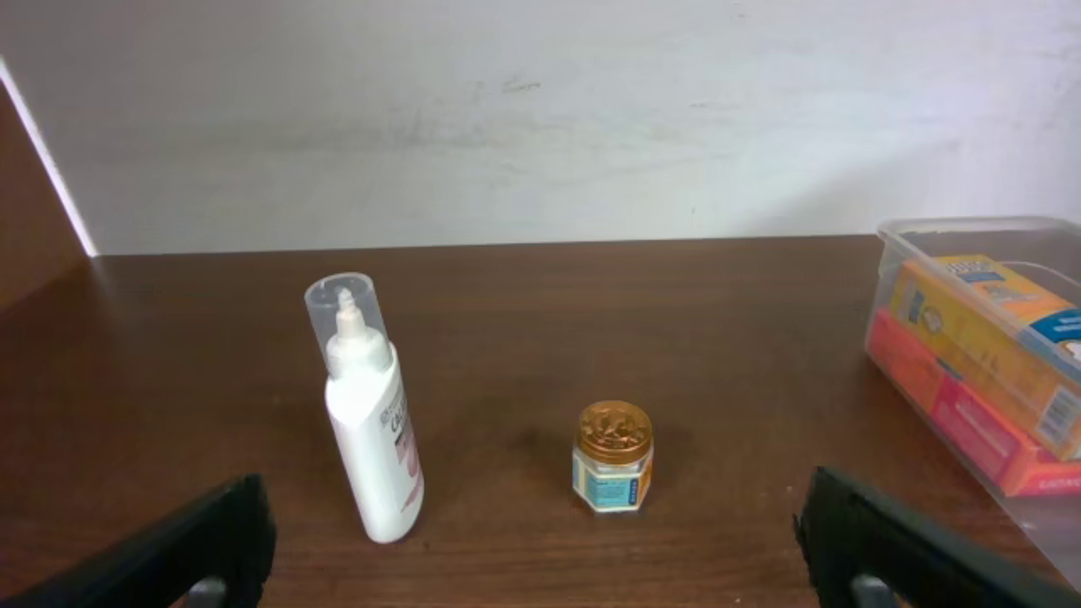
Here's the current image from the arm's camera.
Measuring each object's horizontal distance from the right edge of the image, which is closer, the bottle located at column 365, row 394 or the jar? the jar
Ignoring the half of the frame that the bottle located at column 365, row 394 is missing from, which half remains to look at, left or right? left
